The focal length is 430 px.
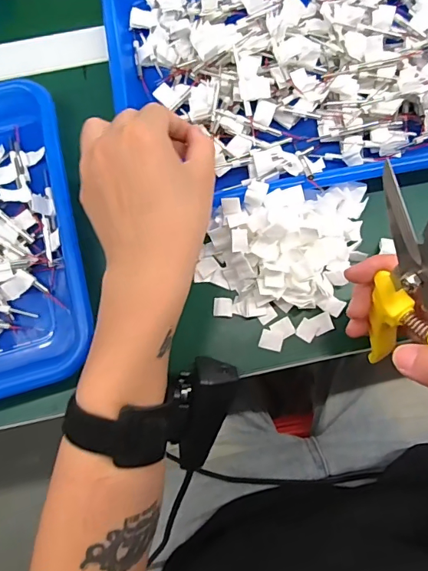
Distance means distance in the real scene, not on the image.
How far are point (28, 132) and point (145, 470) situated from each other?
28.9cm

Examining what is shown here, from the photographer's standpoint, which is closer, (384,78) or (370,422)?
(384,78)

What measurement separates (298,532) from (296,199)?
249mm

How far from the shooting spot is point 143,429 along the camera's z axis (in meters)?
0.260

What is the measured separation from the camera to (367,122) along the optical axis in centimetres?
33.0

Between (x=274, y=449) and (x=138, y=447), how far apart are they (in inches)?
10.63

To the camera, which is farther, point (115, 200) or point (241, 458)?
point (241, 458)

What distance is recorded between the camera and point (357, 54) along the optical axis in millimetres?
331

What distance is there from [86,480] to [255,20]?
0.369 metres

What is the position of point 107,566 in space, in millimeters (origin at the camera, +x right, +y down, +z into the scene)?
(-58, 156, 265)

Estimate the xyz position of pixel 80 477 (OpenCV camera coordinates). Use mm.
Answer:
(-74, 108, 266)

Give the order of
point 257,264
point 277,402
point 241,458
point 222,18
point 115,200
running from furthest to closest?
point 277,402 > point 241,458 > point 222,18 > point 257,264 > point 115,200

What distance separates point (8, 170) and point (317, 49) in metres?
0.272

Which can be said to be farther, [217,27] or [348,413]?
[348,413]

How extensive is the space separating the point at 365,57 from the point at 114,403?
12.38 inches

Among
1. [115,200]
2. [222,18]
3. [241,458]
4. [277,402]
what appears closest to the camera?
[115,200]

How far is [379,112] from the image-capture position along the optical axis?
12.88 inches

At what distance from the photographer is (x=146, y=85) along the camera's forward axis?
37.5 cm

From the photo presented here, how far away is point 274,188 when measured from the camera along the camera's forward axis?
31.9 centimetres

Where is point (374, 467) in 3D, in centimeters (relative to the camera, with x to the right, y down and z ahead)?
(16.5, 18.3, 44.9)

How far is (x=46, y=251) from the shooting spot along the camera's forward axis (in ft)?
1.144

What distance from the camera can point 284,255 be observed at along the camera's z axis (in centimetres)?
31.7

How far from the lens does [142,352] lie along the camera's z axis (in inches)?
10.03
